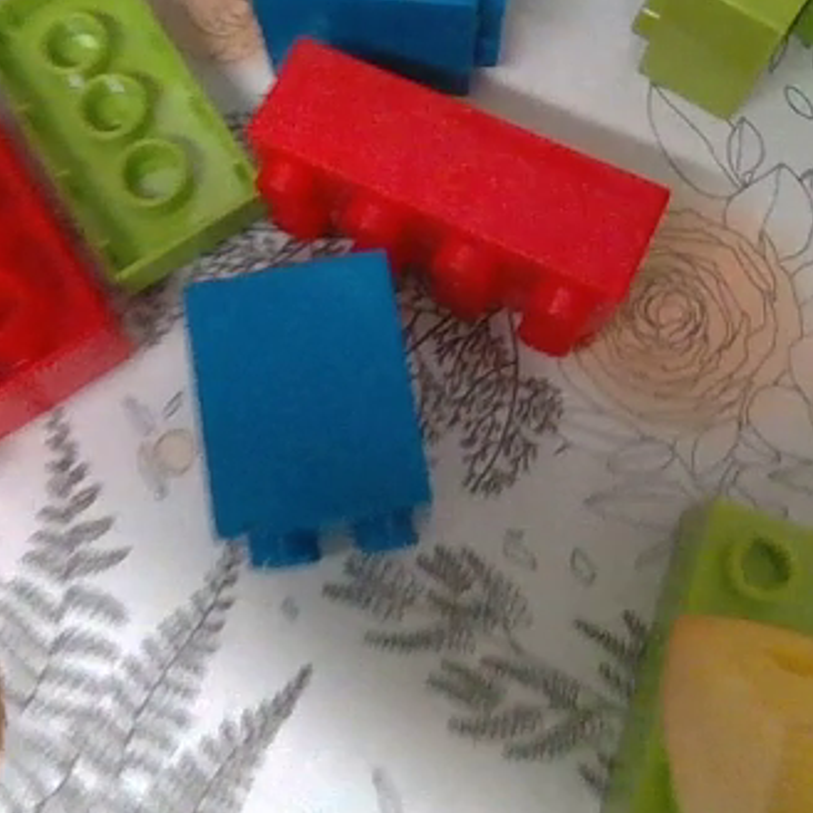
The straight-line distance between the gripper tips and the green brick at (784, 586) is 7.6 centimeters.
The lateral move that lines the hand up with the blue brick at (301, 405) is 0.3 centimeters to the left.
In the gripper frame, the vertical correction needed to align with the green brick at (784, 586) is 2.1 centimeters down.
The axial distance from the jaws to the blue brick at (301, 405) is 5.2 centimeters.
